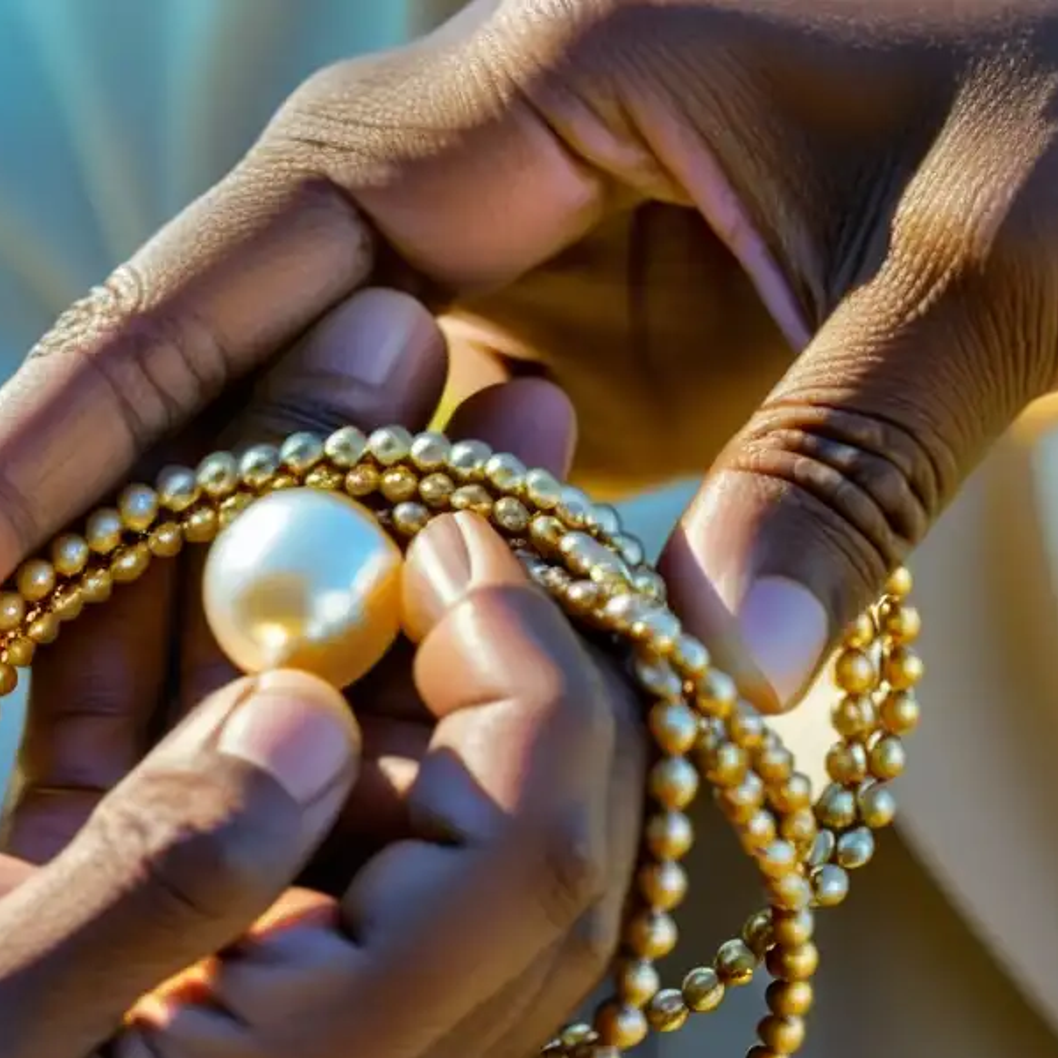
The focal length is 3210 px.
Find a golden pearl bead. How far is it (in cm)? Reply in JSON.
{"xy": [304, 587], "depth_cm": 33.6}
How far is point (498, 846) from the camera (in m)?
0.310
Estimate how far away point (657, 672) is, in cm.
33.2
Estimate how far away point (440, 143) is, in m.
0.393
